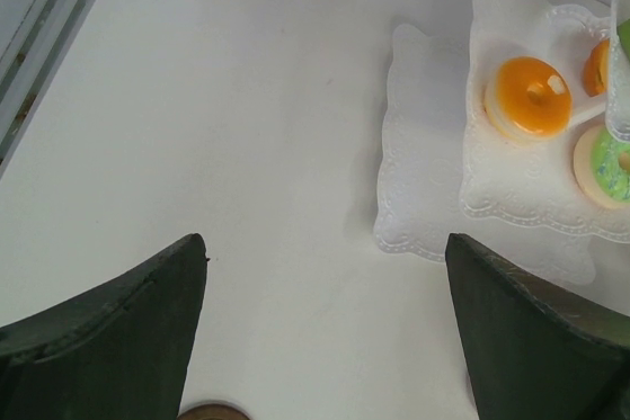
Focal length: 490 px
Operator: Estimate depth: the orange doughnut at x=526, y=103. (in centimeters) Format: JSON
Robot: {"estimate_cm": 35.8}
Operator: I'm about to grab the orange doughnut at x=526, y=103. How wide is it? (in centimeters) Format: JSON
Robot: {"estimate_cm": 6.3}
